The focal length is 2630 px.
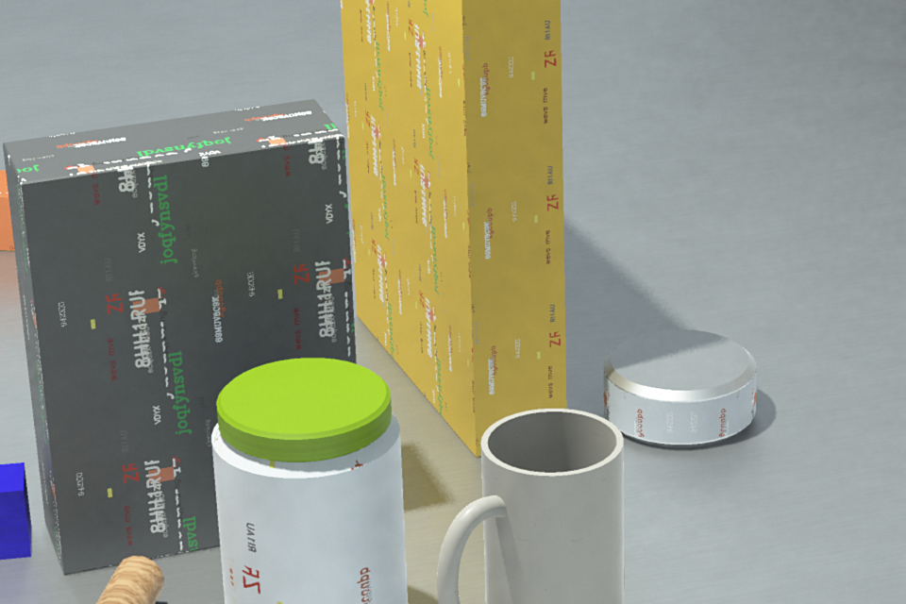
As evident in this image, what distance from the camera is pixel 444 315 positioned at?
1.449 metres

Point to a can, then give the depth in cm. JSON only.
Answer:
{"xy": [679, 388], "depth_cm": 143.2}

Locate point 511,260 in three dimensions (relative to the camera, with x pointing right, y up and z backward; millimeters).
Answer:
(31, 22, -1400)

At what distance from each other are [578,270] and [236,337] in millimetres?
393

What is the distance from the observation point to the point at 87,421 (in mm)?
1311

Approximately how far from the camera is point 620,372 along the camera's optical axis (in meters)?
1.452

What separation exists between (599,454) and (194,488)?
0.747 ft

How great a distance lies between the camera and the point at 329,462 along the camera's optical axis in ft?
3.959

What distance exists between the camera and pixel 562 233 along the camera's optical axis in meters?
1.404

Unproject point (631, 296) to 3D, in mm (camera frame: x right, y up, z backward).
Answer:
(110, 3, -1623)

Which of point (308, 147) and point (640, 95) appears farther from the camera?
point (640, 95)

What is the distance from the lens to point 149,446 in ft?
4.355

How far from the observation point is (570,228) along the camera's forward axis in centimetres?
172.0

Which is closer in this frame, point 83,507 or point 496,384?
point 83,507

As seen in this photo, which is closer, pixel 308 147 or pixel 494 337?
pixel 308 147

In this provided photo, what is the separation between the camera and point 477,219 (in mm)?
1382

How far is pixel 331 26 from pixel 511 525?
95.8 cm

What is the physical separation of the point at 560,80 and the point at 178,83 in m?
0.679
